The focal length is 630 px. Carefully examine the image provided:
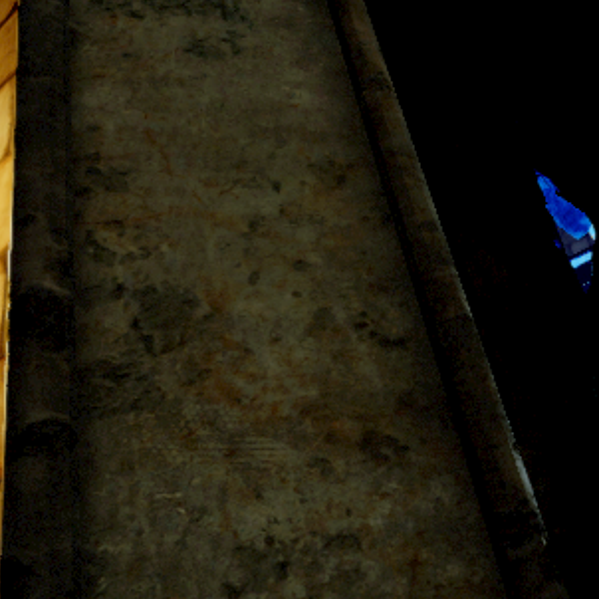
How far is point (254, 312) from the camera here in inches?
46.1

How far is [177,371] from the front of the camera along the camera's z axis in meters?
1.09

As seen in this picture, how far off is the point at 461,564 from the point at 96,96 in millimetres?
1173

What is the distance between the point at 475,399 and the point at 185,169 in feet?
2.41

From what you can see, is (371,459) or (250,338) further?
(250,338)

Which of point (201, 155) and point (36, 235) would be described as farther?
point (201, 155)

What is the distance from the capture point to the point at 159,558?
3.04 ft

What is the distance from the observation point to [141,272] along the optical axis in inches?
47.3

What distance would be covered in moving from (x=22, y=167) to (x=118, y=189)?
0.16 metres

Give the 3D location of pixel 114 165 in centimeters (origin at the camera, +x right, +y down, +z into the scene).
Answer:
(-35, -25, 134)

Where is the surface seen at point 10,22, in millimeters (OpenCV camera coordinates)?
(-942, -911, 2396)

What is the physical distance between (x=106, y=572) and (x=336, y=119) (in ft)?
3.37

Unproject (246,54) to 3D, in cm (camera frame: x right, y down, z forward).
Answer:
(-11, -56, 156)

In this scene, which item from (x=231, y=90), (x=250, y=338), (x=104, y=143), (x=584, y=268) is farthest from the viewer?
(x=584, y=268)

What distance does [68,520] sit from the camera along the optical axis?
3.06 ft

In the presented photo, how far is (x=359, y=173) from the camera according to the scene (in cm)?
139

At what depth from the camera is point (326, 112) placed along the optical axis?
148 cm

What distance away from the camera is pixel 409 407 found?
108cm

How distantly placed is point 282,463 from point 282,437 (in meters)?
0.04

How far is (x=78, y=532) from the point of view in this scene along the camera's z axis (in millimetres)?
939

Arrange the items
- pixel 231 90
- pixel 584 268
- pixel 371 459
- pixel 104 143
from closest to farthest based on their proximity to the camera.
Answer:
pixel 371 459 < pixel 104 143 < pixel 231 90 < pixel 584 268

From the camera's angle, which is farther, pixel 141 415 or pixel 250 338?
pixel 250 338

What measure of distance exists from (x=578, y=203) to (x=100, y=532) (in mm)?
4228
